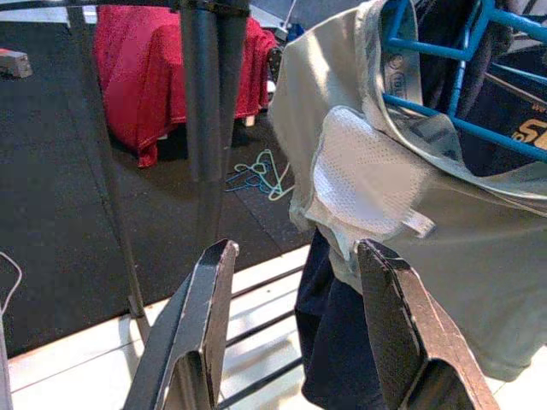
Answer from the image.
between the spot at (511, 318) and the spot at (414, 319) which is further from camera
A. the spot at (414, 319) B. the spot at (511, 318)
B. the spot at (511, 318)
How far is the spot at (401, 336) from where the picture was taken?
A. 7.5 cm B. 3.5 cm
A. 7.5 cm
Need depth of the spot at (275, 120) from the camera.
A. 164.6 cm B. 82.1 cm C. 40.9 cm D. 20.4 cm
C. 40.9 cm
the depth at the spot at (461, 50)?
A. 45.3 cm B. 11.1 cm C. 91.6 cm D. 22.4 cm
D. 22.4 cm
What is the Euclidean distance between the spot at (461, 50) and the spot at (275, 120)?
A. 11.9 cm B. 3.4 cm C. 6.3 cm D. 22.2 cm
D. 22.2 cm
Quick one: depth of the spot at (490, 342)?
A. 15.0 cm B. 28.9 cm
B. 28.9 cm
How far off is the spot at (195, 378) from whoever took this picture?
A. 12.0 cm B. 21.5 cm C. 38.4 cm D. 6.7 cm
D. 6.7 cm
